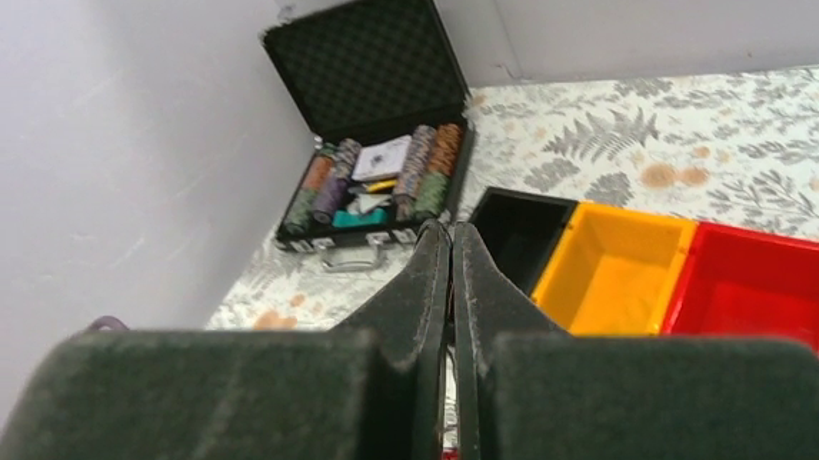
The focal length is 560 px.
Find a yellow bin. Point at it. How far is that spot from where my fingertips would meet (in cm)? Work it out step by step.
Where the fingertips would meet: pixel (452, 237), depth ~ 14.9 cm
Yellow bin: pixel (611, 273), depth ~ 60.5 cm
Ahead = object depth - fingertip depth = 60.5 - 14.9 = 45.6 cm
Right of the fingertips ~ 16.7 cm
Down from the fingertips ~ 9.8 cm
Straight-line distance = sqrt(ahead**2 + right**2 + down**2) = sqrt(45.6**2 + 16.7**2 + 9.8**2) = 49.5 cm
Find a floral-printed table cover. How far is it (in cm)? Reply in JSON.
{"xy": [802, 152], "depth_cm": 60.9}
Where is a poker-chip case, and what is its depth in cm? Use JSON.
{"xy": [366, 66], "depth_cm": 87.3}
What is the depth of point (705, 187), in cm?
63.2
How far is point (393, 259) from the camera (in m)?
0.761
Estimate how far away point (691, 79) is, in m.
0.758
